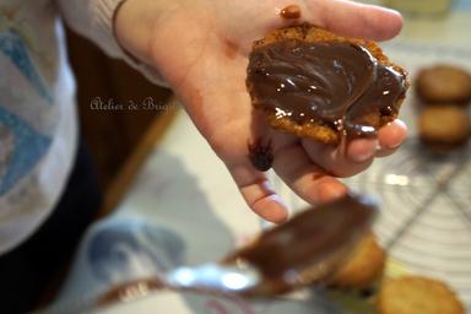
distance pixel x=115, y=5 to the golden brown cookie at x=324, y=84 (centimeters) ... 10
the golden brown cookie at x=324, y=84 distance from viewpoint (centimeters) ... 36
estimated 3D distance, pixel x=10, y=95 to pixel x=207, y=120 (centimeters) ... 9
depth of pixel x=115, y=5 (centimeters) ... 39
